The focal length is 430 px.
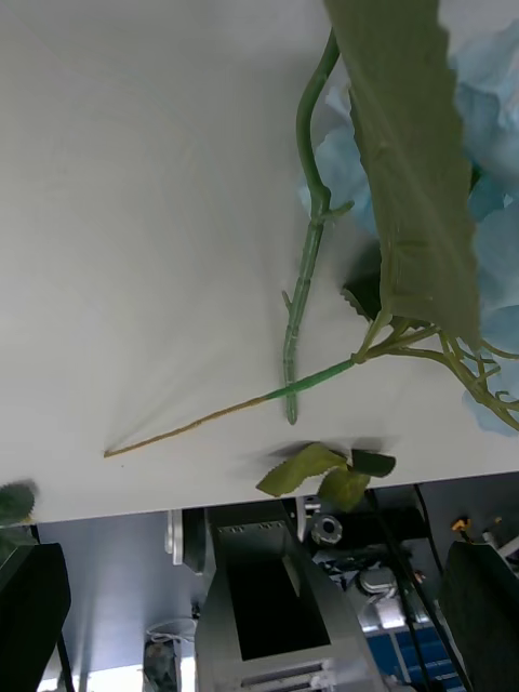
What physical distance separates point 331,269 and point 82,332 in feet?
0.395

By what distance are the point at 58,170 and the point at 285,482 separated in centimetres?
24.0

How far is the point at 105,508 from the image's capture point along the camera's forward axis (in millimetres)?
315

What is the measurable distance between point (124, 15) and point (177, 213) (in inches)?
2.50

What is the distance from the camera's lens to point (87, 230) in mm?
166

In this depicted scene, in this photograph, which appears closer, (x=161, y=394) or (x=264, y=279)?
(x=264, y=279)

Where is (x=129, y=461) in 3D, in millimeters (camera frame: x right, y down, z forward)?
(-84, 76, 278)

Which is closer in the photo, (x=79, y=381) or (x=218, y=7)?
(x=218, y=7)

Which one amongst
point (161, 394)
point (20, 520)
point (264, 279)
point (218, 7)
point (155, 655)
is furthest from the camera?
point (155, 655)

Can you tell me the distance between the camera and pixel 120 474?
0.286 m

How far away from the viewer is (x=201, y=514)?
1.791 ft

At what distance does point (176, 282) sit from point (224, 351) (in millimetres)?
50

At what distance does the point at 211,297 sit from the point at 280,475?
0.155 metres

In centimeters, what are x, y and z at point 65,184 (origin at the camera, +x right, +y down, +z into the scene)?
(-6.9, -5.9, 15.2)

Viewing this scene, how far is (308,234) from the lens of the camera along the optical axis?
179mm

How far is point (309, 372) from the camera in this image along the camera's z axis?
0.814 ft

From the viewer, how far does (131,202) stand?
16.1 centimetres

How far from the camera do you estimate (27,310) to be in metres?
0.186

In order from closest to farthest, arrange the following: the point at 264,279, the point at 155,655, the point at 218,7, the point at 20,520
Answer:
1. the point at 218,7
2. the point at 264,279
3. the point at 20,520
4. the point at 155,655

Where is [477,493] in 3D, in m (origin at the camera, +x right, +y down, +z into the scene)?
(1.236, 0.828, 2.362)

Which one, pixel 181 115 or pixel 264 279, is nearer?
pixel 181 115

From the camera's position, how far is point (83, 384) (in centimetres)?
22.3

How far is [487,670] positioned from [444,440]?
27.3 centimetres
